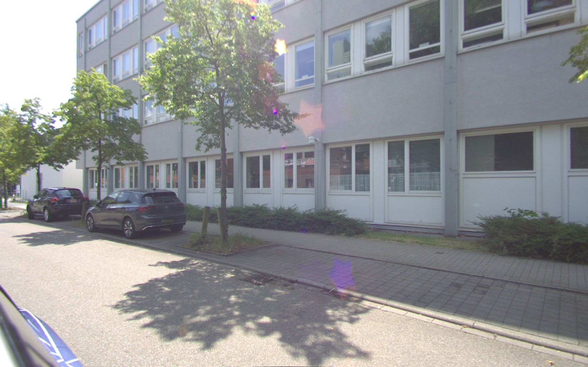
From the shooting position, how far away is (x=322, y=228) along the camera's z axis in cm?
958

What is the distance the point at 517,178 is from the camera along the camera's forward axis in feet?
27.3

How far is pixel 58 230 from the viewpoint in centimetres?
1151

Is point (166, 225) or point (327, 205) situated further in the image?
point (327, 205)

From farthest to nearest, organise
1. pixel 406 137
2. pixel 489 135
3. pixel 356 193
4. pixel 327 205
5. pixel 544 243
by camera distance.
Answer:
pixel 327 205 > pixel 356 193 > pixel 406 137 > pixel 489 135 > pixel 544 243

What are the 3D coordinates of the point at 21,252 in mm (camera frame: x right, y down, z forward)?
(-6276, 1603, 7154)

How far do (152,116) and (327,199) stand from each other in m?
13.7

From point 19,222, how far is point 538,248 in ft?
65.7

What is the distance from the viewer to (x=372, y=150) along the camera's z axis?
1226 centimetres

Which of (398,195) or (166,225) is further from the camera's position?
(398,195)

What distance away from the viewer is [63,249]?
302 inches

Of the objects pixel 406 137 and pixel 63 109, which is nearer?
pixel 406 137

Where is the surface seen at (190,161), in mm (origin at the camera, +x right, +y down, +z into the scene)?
(-5544, -1145, 17213)

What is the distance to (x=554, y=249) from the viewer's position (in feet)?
19.2

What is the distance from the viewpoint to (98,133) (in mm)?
12344

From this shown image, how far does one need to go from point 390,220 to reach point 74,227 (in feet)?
39.4

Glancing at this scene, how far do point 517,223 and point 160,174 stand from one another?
18.0 metres

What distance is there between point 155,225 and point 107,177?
55.4ft

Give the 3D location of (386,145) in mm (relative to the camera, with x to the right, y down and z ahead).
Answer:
(3318, -1237, 10488)

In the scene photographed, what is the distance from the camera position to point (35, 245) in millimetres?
8246

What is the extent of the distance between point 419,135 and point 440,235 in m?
3.16

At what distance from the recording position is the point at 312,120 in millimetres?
12027

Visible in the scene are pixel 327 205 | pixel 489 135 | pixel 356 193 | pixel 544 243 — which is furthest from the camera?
pixel 327 205
